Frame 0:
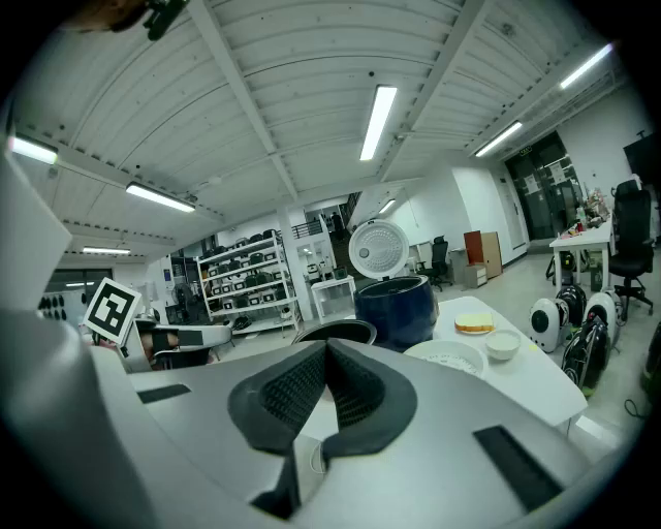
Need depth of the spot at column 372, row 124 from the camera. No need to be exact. 1.4 m
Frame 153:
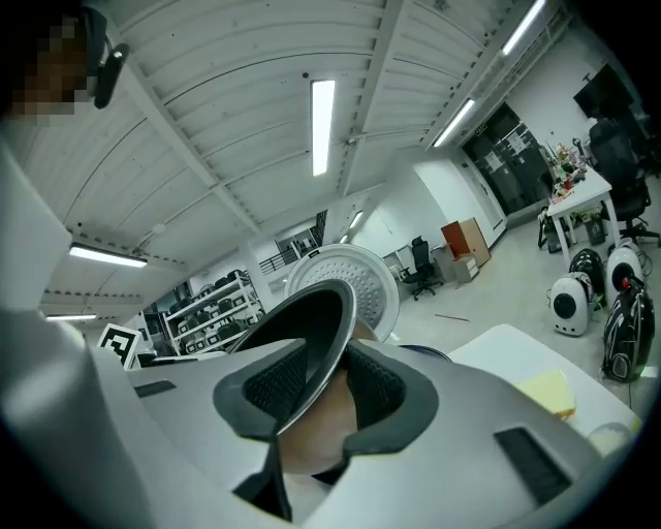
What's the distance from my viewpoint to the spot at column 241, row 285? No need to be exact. 2.5 m
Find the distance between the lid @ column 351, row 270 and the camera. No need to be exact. 0.4 m
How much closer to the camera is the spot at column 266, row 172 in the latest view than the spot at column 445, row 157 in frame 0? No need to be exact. 0.5 m
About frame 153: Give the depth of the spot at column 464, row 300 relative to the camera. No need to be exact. 1.7 m
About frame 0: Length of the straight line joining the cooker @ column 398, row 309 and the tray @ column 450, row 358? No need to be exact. 0.2 m
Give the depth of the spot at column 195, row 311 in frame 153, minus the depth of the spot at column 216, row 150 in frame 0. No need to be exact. 1.1 m
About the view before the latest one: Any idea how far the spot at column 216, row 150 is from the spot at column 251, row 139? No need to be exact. 0.5 m
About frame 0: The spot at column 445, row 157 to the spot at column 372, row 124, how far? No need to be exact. 2.4 m
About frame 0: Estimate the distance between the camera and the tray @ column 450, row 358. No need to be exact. 0.3 m
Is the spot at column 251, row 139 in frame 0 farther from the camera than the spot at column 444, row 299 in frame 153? no
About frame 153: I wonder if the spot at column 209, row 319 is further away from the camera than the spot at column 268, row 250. no
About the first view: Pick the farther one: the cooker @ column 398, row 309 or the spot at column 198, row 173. the spot at column 198, row 173
